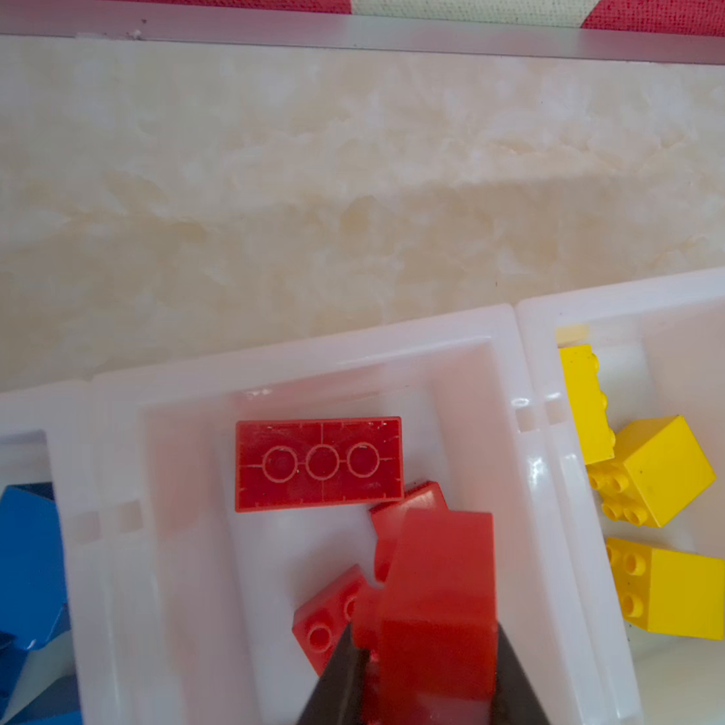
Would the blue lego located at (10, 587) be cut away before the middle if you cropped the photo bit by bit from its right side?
No
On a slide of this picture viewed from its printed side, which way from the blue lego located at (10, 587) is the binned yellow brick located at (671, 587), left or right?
Right
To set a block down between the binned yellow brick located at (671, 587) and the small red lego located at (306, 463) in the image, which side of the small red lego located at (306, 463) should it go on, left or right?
Right
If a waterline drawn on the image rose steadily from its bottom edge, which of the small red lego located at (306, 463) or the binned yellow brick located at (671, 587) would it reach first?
The binned yellow brick
